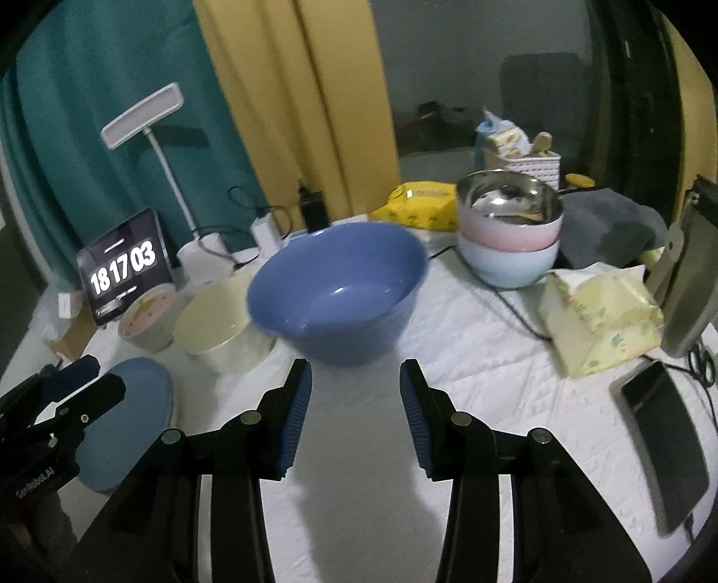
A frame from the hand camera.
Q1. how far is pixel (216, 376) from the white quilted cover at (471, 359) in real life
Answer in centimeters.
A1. 27.5 cm

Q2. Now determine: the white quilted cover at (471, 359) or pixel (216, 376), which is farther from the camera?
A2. pixel (216, 376)

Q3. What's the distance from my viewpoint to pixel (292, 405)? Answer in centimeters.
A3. 8.5 cm

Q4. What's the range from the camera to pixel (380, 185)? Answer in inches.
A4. 16.6 in

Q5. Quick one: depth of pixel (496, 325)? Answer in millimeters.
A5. 248 mm

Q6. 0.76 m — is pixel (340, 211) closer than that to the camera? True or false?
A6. true

